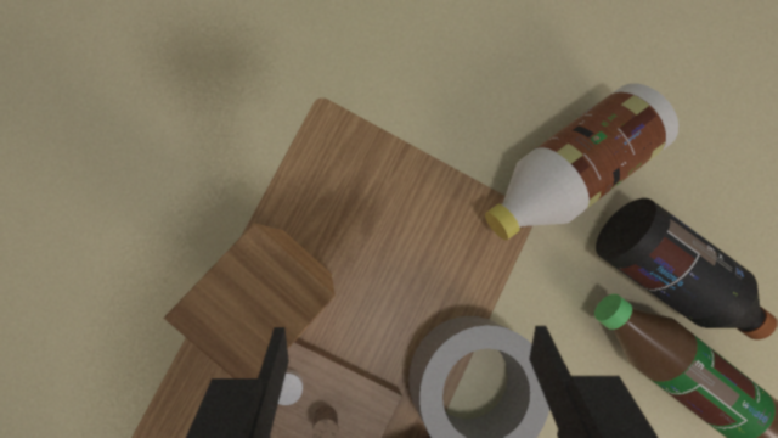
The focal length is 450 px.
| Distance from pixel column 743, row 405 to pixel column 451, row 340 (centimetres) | 27 |
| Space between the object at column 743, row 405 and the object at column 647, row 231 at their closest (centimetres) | 1 |
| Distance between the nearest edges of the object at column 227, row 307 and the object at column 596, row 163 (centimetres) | 14 |
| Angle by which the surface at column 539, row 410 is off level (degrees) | 0 |
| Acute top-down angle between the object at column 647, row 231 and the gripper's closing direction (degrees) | 34 |
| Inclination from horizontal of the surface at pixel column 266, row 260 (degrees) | 0 |
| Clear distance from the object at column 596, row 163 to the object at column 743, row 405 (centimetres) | 8 |
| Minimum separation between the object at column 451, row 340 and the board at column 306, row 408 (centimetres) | 1 |
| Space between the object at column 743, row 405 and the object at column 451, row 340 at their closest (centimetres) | 7 |
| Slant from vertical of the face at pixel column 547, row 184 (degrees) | 54 |
